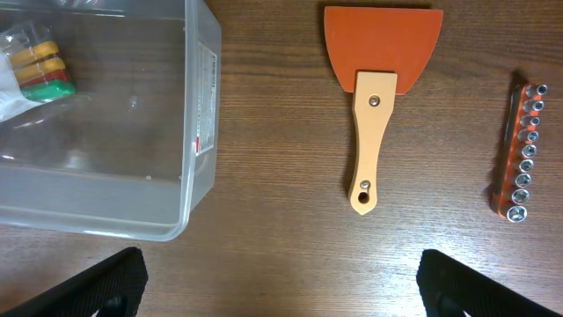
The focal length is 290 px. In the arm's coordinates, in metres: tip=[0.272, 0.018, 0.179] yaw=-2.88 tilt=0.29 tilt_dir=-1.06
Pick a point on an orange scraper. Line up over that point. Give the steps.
Orange scraper: pixel (382, 40)
Going straight down, the gripper lands at: (294, 165)
Error right in the picture ≈ 0.075 m
Error up in the picture ≈ 0.113 m
Picture right, in the arm's axes = (cos(yaw), sin(yaw)) = (cos(-2.88), sin(-2.88)) = (-0.966, -0.259)
Picture up, in the arm's axes = (-sin(yaw), cos(yaw)) = (0.259, -0.966)
Move = error right × picture right + error up × picture up = 0.075 × (-0.966, -0.259) + 0.113 × (0.259, -0.966) = (-0.043, -0.129) m
Target = tip + move = (0.272, 0.018) + (-0.043, -0.129) = (0.229, -0.111) m
Length of the move = √((-0.043)² + (-0.129)²) = 0.136 m
Lined up before the move (within 0.02 m)? 0.136 ≥ 0.02, so no
